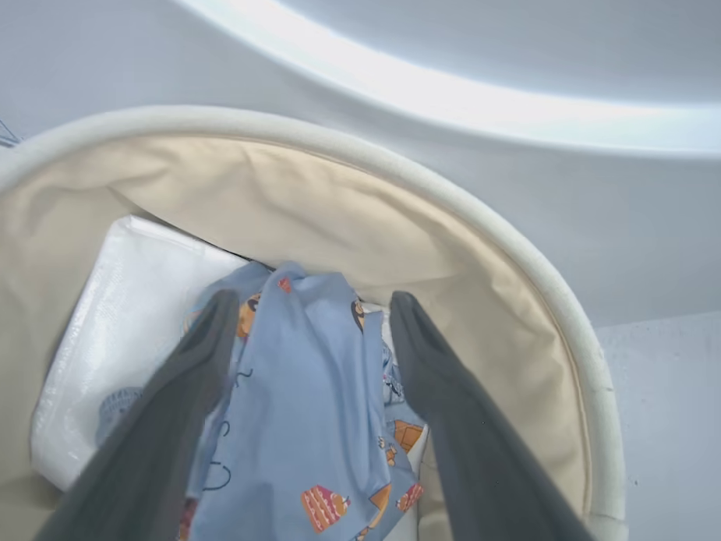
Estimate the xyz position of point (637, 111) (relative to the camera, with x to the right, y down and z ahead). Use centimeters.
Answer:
(11.0, -6.3, 15.5)

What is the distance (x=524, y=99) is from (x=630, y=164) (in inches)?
2.00

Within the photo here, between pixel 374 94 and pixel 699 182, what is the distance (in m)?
0.140

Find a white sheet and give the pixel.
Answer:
(127,315)

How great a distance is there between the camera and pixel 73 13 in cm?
15.1

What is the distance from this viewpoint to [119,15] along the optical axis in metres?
0.148

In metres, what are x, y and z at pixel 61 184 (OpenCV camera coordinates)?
(-0.140, -0.040, 0.164)

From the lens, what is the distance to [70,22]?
0.513ft

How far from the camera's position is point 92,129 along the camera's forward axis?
0.506ft

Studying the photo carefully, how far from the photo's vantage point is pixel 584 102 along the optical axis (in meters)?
0.158

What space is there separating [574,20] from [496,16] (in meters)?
0.026

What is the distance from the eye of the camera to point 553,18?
133 millimetres

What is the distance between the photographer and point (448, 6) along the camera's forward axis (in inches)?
5.41

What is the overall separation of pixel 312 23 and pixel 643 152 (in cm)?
14.5

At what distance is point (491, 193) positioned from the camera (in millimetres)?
198
